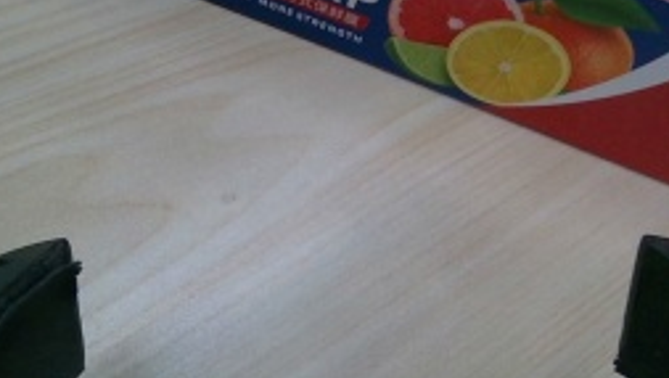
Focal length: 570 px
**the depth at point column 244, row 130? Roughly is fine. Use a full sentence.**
The depth of point column 244, row 130 is 0.14 metres.

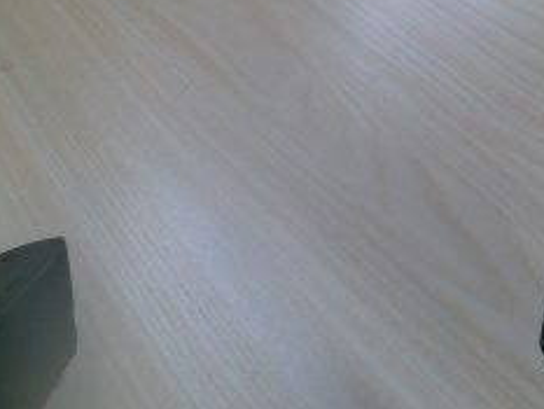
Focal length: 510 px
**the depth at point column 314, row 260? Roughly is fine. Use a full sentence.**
The depth of point column 314, row 260 is 0.17 metres.

